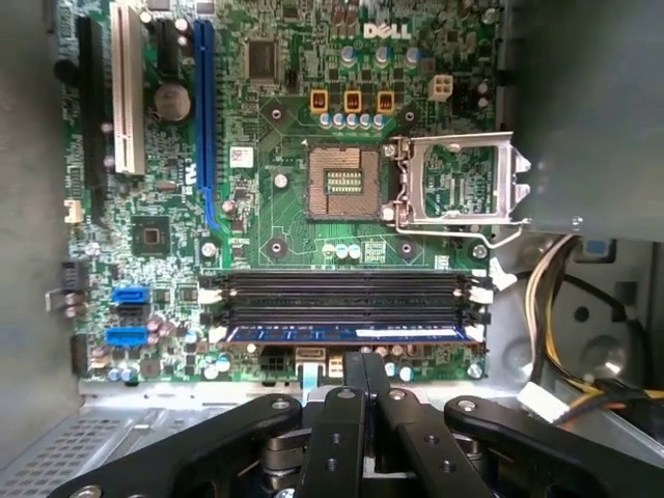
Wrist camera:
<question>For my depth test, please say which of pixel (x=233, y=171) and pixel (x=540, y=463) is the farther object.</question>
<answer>pixel (x=233, y=171)</answer>
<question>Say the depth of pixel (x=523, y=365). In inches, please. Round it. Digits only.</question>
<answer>10</answer>
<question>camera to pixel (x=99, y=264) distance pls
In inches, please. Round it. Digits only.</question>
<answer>9</answer>
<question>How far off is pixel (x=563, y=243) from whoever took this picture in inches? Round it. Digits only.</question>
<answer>9</answer>
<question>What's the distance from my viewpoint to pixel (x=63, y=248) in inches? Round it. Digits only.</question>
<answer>9</answer>
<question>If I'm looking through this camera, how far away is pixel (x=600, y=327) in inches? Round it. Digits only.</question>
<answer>10</answer>
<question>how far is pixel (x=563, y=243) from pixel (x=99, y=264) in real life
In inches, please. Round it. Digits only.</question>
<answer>10</answer>
